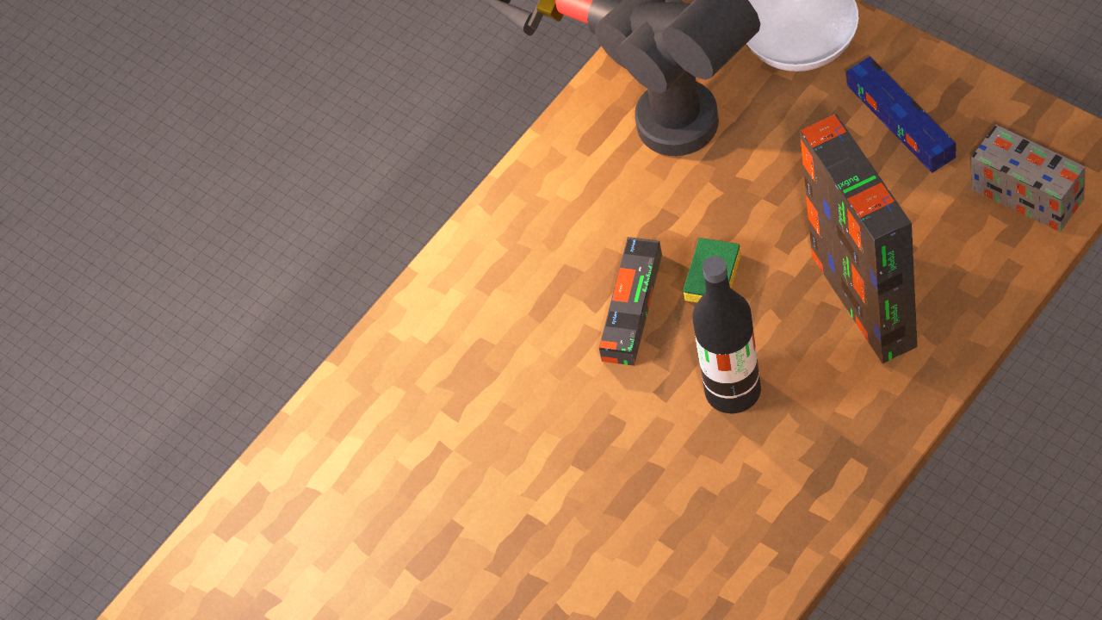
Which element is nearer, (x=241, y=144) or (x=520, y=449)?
(x=520, y=449)

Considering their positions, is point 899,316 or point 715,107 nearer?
point 899,316

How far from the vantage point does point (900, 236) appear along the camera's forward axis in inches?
146.30

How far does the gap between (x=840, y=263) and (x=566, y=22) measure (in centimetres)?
141.8

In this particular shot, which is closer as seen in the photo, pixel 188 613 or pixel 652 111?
pixel 188 613

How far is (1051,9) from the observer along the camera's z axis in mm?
5089

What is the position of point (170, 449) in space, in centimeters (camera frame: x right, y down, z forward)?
(-62.5, 23.0, 483.4)

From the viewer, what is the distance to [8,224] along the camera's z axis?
5.129 m

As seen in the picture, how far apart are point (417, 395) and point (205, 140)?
4.277 feet

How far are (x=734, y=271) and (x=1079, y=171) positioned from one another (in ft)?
1.591

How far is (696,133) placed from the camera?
4147mm

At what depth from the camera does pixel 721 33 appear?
3874 millimetres

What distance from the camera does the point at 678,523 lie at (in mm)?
3853

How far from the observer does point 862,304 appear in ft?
12.804

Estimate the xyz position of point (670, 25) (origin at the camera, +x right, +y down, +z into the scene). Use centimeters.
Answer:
(15.8, -37.7, 389.4)

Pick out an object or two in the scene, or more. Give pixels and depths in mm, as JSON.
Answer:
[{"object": "box", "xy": [860, 238], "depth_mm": 3756}]

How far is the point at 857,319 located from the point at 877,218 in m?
0.285

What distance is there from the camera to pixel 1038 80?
16.442ft
